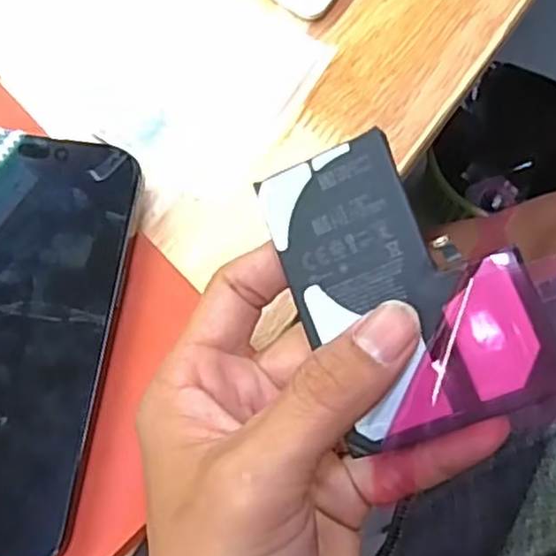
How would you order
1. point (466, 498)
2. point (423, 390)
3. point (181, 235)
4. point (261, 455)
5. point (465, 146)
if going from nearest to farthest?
point (261, 455) < point (423, 390) < point (181, 235) < point (466, 498) < point (465, 146)

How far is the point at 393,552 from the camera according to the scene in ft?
1.51

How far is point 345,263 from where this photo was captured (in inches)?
8.35

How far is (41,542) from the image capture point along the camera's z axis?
0.834 feet

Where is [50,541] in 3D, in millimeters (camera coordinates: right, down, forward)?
(-82, 95, 255)

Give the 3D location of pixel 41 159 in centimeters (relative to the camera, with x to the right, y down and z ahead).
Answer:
(-9.4, -4.7, 28.2)

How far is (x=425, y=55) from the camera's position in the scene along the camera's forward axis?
1.036 feet

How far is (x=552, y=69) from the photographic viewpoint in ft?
3.71

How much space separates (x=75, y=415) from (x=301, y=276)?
0.344 ft

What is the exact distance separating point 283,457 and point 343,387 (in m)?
0.02

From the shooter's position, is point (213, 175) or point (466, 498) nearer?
point (213, 175)

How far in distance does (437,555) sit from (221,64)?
321 millimetres

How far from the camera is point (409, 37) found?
31.8 centimetres

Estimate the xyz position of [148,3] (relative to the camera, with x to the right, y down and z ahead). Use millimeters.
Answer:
(-59, -125, 322)

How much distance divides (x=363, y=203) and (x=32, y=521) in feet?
0.54

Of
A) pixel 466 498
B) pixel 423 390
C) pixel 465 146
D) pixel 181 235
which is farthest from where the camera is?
pixel 465 146

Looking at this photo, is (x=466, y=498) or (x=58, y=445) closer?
(x=58, y=445)

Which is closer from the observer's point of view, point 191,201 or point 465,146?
point 191,201

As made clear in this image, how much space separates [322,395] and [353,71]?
0.599 feet

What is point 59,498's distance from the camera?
0.838ft

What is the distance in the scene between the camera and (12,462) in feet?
0.83

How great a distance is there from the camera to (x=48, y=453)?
10.07 inches

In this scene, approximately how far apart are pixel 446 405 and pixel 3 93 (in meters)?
0.23
